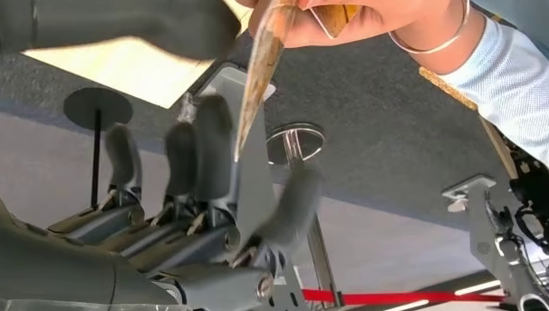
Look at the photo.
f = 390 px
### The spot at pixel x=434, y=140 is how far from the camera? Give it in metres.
around 2.61 m

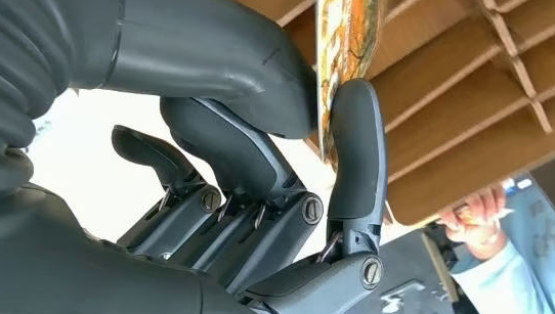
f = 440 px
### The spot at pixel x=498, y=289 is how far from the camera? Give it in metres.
around 0.72 m

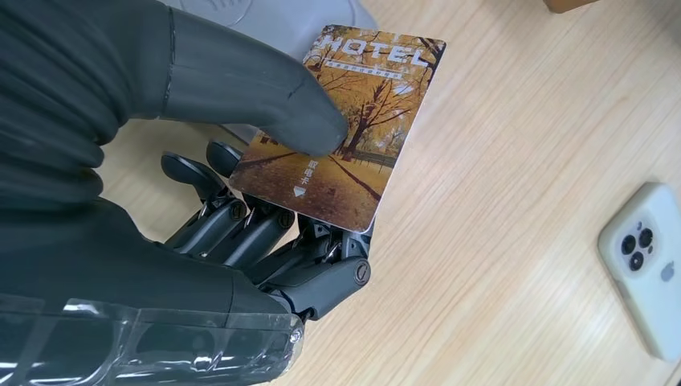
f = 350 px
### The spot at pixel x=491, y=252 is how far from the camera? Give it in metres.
around 0.24 m

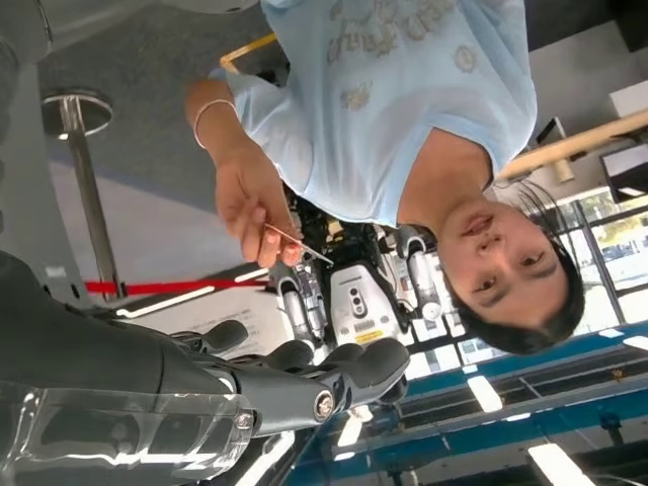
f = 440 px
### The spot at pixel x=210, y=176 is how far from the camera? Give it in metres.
around 3.14 m

